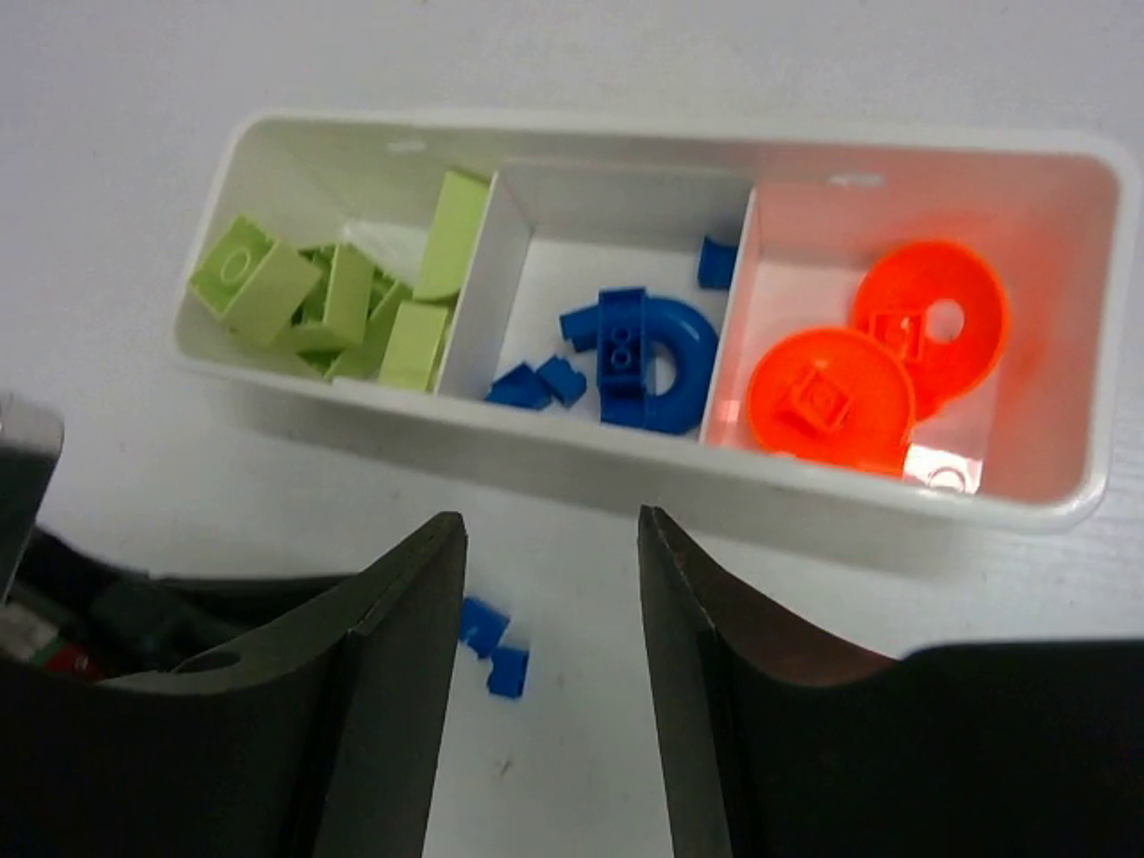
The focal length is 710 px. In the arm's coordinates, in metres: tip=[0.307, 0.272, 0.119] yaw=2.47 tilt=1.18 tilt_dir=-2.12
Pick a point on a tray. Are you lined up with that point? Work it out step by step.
Tray: at (894, 492)
Where the gripper would land if lowered vertically: (644, 568)
Offset right in the picture ≈ 0.072 m
Offset up in the picture ≈ 0.009 m
Picture right, in the arm's axes = (cos(yaw), sin(yaw)) = (cos(2.47), sin(2.47)) = (-0.783, 0.622)
Picture up, in the arm's axes = (-sin(yaw), cos(yaw)) = (-0.622, -0.783)
Move = offset right * picture right + offset up * picture up = 0.072 * (-0.783, 0.622) + 0.009 * (-0.622, -0.783) = (-0.062, 0.038) m
New position = tip + move = (0.307, 0.272) + (-0.062, 0.038) = (0.245, 0.310) m
Distance to move = sqrt((-0.062)^2 + 0.038^2) = 0.073 m
Lined up (within 0.02 m)? 0.073 >= 0.02, so no
